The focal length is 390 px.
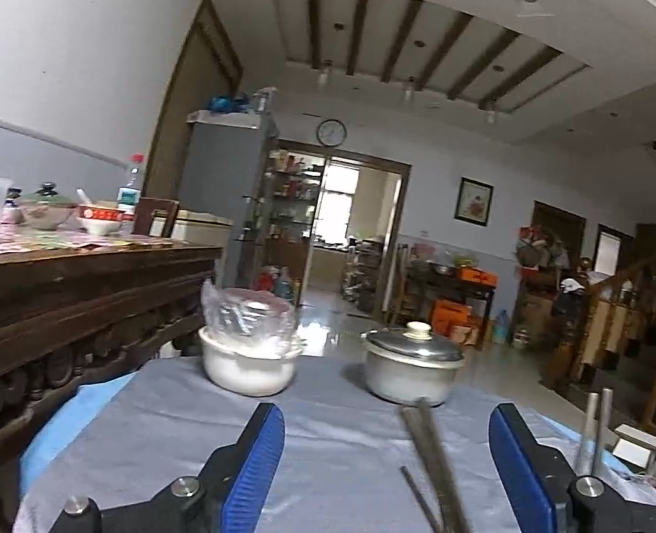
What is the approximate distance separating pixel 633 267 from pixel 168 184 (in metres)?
4.132

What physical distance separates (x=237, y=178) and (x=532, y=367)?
3.434 m

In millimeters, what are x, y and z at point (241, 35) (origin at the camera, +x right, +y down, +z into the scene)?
(-922, -2281, 3312)

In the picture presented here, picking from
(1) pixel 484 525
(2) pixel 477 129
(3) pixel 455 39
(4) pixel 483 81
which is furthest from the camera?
(2) pixel 477 129

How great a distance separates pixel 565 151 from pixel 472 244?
210.9 centimetres

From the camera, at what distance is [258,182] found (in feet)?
10.999

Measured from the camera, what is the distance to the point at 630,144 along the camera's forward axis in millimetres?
3713

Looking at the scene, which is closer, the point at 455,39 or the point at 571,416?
the point at 571,416

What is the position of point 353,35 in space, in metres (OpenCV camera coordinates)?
(0.164, -2.166, 3.203)

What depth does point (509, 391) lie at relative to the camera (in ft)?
8.977

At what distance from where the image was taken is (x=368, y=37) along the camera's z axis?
126.30 inches

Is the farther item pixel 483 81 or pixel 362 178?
pixel 362 178

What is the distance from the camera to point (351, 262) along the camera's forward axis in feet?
17.447

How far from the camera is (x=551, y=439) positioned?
0.562 metres

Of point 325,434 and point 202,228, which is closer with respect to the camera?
point 325,434

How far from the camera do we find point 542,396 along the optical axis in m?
2.713

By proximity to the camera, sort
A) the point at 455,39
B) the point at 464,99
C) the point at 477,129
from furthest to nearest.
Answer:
the point at 477,129 > the point at 464,99 > the point at 455,39

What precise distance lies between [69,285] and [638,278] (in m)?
4.004

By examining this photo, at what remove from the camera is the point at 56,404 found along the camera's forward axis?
15.89 inches

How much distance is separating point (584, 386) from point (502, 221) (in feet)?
9.291

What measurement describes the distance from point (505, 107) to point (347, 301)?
128.27 inches

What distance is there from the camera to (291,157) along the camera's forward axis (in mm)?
4946

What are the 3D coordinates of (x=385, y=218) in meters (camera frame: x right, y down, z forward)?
(0.762, -0.646, 5.190)
